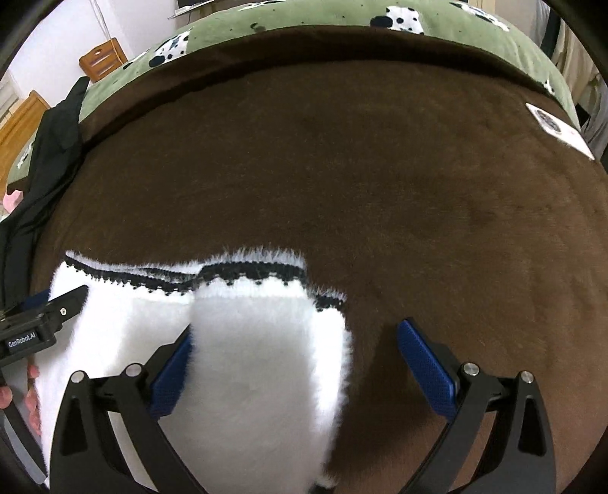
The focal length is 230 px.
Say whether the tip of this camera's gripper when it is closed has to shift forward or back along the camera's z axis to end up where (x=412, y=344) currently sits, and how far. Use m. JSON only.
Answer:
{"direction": "back", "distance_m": 0.040}

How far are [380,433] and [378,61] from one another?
0.410 m

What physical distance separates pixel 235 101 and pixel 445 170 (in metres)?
0.253

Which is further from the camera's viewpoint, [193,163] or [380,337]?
[193,163]

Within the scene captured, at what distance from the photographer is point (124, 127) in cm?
30.7

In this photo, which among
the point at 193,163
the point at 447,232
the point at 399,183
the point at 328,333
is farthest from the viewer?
the point at 193,163

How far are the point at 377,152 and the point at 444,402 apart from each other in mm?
171

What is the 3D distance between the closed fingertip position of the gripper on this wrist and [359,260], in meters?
0.045

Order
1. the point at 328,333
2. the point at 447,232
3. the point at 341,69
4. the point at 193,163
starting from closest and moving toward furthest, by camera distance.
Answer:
1. the point at 328,333
2. the point at 447,232
3. the point at 193,163
4. the point at 341,69

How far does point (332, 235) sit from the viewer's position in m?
0.140

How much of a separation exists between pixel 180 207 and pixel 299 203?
10.2cm

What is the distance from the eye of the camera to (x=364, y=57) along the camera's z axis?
0.246 meters

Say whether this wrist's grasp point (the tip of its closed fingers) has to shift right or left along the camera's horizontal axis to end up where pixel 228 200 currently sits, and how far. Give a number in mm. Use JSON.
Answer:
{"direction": "left", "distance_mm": 58}

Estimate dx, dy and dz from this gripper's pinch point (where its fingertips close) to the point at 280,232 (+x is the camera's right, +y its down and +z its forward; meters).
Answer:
(-0.016, -0.049, 0.018)

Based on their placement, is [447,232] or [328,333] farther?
[447,232]

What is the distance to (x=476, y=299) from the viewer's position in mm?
107

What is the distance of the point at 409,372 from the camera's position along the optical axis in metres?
0.099

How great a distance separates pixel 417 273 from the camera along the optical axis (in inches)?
4.78

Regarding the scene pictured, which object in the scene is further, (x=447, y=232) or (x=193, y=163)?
(x=193, y=163)

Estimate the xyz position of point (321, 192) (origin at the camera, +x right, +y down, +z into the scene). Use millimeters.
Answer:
(13, -41, 155)

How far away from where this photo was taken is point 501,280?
0.353 ft

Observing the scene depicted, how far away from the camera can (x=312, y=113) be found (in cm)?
20.0

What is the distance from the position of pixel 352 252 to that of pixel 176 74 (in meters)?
0.386

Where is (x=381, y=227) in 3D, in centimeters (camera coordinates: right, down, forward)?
(4.9, -1.6, 13.7)

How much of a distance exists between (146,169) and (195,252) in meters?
0.159

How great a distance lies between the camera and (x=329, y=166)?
16.5cm

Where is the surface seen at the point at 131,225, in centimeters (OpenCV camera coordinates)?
(-16.6, -2.6, 17.7)
